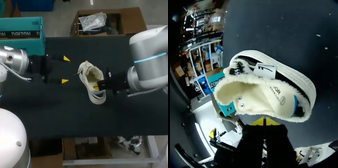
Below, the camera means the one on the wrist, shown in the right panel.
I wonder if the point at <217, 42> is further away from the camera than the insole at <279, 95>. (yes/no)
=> yes
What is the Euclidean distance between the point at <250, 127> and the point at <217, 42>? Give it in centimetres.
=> about 273.4 centimetres
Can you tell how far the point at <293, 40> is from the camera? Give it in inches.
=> about 3.9 inches
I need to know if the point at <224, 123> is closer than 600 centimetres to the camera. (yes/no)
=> yes
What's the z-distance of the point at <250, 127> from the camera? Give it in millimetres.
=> about 71 millimetres
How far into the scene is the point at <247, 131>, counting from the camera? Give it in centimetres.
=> about 6.5 centimetres
